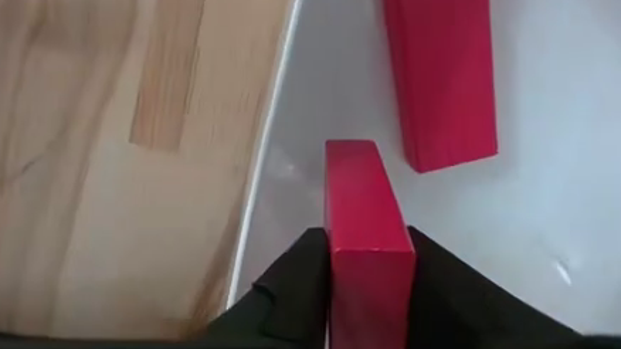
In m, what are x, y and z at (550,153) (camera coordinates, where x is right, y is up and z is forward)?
(0.093, 0.008, 0.175)

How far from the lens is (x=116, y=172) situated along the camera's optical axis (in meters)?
0.16

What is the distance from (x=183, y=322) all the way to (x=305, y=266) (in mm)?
124

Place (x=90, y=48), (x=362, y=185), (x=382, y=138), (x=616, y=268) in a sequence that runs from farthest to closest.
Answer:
1. (x=616, y=268)
2. (x=382, y=138)
3. (x=90, y=48)
4. (x=362, y=185)

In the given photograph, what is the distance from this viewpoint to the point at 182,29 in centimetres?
14.8

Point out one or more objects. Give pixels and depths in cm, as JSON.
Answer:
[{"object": "longer red block", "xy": [435, 31], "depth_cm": 14.0}]

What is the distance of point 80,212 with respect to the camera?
6.48 inches

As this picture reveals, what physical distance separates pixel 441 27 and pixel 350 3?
32mm

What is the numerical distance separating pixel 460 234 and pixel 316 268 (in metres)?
0.11

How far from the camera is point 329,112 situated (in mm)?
165

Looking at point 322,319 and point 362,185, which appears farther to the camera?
point 362,185

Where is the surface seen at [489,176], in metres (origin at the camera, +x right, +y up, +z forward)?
(0.069, -0.001, 0.175)

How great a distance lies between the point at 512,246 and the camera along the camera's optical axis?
7.22 inches

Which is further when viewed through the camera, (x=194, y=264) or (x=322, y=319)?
(x=194, y=264)

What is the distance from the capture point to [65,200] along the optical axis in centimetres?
16.2

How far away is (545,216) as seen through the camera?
18.2 cm

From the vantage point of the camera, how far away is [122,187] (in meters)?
0.16

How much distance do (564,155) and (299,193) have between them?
10.4cm
